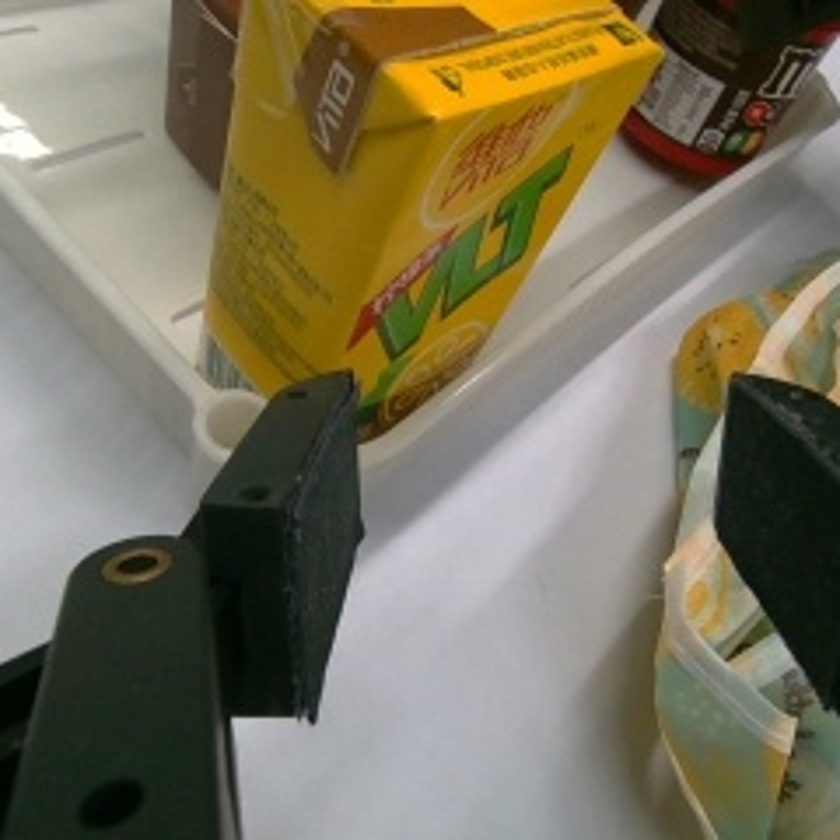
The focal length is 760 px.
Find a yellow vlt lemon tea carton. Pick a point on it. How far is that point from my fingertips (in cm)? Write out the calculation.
Where the fingertips would meet: pixel (534, 463), depth: about 11.2 cm
Yellow vlt lemon tea carton: pixel (432, 113), depth: about 10.4 cm
Forward = object depth - fingertip depth = 10.4 - 11.2 = -0.8 cm
Right of the fingertips: about -1.5 cm
Down from the fingertips: about -4.8 cm
Straight-line distance = sqrt(forward^2 + right^2 + down^2) = sqrt((-0.8)^2 + (-1.5)^2 + (-4.8)^2) = 5.1 cm
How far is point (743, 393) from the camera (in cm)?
9.6
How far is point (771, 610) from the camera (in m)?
0.090
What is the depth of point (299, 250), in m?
0.134
